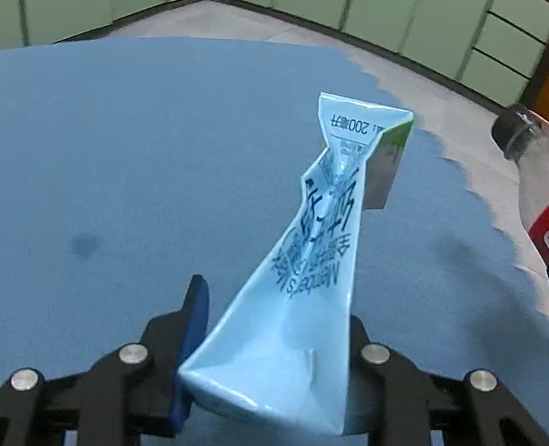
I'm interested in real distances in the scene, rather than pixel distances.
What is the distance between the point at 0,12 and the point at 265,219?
1489 mm

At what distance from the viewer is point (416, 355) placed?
174 millimetres

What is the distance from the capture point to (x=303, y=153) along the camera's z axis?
0.27 metres

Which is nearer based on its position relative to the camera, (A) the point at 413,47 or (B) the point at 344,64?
(B) the point at 344,64

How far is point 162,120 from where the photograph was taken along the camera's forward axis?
0.861 feet

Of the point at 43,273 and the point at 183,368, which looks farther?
the point at 43,273

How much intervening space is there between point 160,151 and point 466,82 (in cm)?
201.5

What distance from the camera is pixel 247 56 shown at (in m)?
0.36

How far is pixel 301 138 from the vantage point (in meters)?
0.28

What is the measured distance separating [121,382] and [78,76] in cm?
31.8

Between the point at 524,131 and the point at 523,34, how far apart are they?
1.94 metres

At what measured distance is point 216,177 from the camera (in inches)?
9.16

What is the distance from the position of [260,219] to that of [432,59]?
1.98 metres

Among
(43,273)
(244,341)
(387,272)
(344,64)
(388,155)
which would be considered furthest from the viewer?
(344,64)

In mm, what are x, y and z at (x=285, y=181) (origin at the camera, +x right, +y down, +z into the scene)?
(7, -27, 241)

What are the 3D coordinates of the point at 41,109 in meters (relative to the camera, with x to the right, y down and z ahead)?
(-0.193, -0.092, 0.247)

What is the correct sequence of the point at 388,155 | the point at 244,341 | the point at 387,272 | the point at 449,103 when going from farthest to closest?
the point at 449,103, the point at 387,272, the point at 388,155, the point at 244,341

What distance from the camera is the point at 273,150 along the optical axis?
0.26 meters

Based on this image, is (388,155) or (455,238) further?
(455,238)

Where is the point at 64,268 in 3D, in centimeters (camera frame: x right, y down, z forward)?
(-10.8, 2.5, 16.7)

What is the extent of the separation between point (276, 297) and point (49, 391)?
0.201ft

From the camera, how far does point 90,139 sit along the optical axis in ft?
0.77

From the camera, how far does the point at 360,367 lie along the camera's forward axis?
0.251 ft
